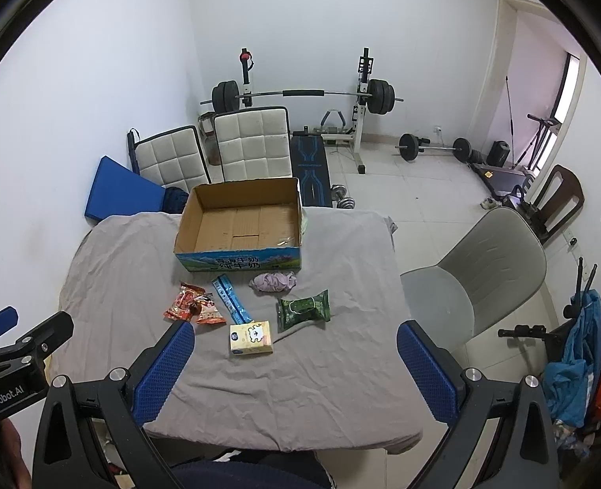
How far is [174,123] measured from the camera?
1.45 metres

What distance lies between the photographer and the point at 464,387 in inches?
2.38

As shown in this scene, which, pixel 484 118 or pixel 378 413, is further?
pixel 484 118

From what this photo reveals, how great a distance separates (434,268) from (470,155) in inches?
92.55

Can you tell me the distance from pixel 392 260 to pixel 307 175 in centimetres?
130.9

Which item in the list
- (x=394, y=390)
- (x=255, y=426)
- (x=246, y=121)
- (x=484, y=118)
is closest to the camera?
(x=255, y=426)

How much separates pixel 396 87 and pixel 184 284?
2.52 meters

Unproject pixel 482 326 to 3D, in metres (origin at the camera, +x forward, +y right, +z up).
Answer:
(0.767, 0.767, -0.334)

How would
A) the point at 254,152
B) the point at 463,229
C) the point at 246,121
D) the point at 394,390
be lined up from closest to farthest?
the point at 394,390, the point at 246,121, the point at 254,152, the point at 463,229

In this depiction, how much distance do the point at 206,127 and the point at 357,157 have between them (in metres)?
1.47

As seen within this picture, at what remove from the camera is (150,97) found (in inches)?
42.70

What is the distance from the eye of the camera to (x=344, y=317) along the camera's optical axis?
558 millimetres

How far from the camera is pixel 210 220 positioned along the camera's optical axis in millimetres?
744

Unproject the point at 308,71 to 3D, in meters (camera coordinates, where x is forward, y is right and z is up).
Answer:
(1.819, 0.079, 1.587)

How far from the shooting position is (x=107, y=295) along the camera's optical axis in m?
0.56

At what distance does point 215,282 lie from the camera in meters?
0.61

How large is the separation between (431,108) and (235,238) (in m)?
2.62

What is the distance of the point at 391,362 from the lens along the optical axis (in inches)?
18.97

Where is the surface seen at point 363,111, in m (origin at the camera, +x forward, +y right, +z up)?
(1.922, 0.579, 1.215)

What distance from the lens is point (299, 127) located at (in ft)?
7.40

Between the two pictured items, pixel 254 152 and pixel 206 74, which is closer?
pixel 254 152

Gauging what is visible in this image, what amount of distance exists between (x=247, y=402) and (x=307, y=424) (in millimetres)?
136

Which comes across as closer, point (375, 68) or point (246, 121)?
point (246, 121)
